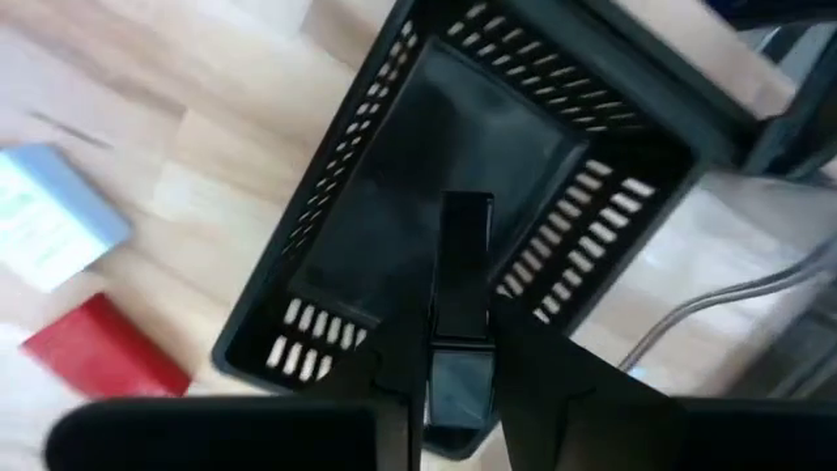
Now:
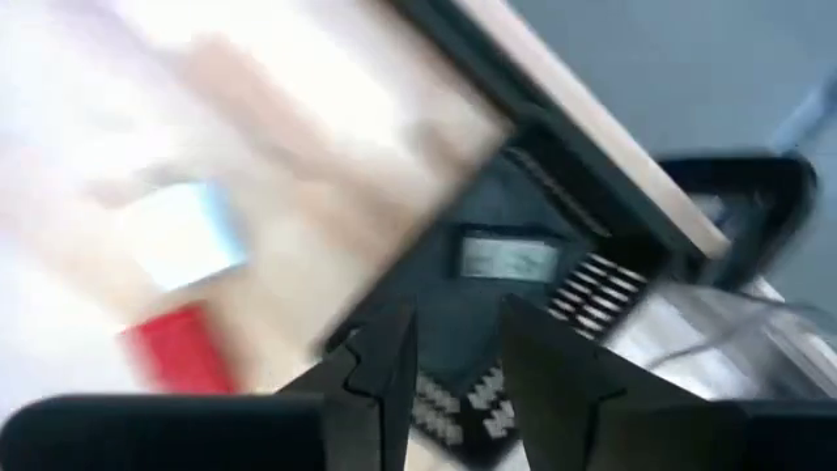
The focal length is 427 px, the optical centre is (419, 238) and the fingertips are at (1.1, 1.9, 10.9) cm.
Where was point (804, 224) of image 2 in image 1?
out of view
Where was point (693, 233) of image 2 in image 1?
[741, 90]
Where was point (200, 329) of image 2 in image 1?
[119, 324]
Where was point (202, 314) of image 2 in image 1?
[112, 307]
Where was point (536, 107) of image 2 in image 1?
out of view
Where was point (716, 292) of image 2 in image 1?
[777, 182]
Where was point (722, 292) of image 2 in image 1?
[786, 182]
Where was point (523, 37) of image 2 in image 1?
out of view
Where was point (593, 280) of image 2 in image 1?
[587, 197]
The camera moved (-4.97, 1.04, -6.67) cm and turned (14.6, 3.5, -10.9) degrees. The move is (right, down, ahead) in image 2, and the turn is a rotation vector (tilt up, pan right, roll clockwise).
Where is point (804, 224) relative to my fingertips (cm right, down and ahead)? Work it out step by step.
Same point in image 1: out of view, so can't triangulate
Depth: about 22.7 cm
Right of the camera: about 20.8 cm
Down from the camera: about -0.7 cm
From the fingertips = (right, down, depth) - fingertips = (20.8, -0.7, 22.7) - (1.1, 1.9, 10.9) = (19.7, -2.6, 11.8) cm
Between the fingers? no
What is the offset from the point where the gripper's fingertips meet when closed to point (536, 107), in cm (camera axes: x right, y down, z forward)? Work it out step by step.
Same point in image 1: out of view, so can't triangulate
Depth: about 23.5 cm
Right of the camera = (x - centre x) * depth / focal length = (536 - 419) * 23.5 / 427 = 6.4 cm
Down from the camera = (y - centre y) * depth / focal length = (107 - 238) * 23.5 / 427 = -7.2 cm
From the fingertips = (right, down, depth) - fingertips = (6.4, -7.2, 23.5) - (1.1, 1.9, 10.9) = (5.3, -9.1, 12.6) cm
Between the fingers? no
